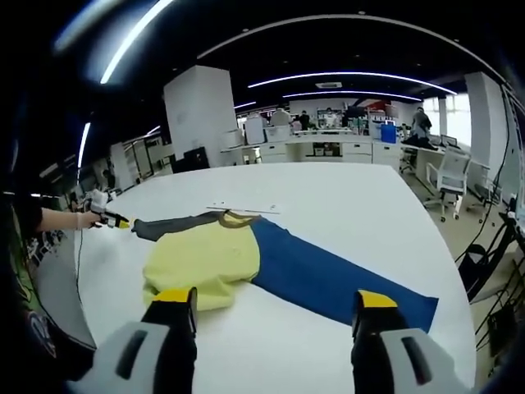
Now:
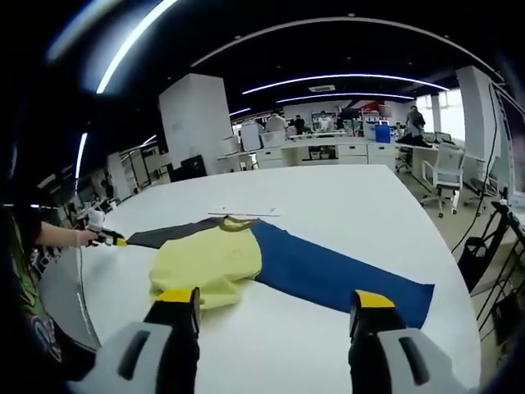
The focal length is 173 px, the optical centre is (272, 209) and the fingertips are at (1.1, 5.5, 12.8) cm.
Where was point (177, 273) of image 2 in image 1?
[173, 270]
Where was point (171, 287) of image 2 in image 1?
[168, 286]
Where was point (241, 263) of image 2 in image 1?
[239, 263]
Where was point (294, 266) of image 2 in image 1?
[294, 269]
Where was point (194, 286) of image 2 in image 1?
[190, 285]
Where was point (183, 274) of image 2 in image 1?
[179, 271]
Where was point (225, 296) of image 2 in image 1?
[218, 298]
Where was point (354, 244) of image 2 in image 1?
[355, 246]
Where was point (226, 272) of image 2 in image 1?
[222, 272]
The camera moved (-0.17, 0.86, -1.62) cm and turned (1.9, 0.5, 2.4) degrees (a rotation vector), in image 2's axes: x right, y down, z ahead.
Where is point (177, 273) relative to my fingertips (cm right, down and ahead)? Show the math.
Same point in image 1: (173, 270)
Lens distortion: too large to triangulate
Depth ≈ 29.2 cm
Right of the camera ≈ -18.9 cm
Down from the camera ≈ 12.7 cm
From the fingertips = (right, down, depth) − fingertips = (-18.9, 12.7, 29.2) − (1.1, 5.5, 12.8) = (-20.0, 7.2, 16.4) cm
Would the fingertips close on that exact spot? no
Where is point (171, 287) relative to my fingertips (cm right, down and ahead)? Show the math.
Same point in image 1: (168, 286)
Lens distortion: too large to triangulate
Depth ≈ 24.7 cm
Right of the camera ≈ -17.8 cm
Down from the camera ≈ 13.8 cm
From the fingertips = (right, down, depth) − fingertips = (-17.8, 13.8, 24.7) − (1.1, 5.5, 12.8) = (-18.9, 8.3, 11.9) cm
Would the fingertips close on that exact spot? no
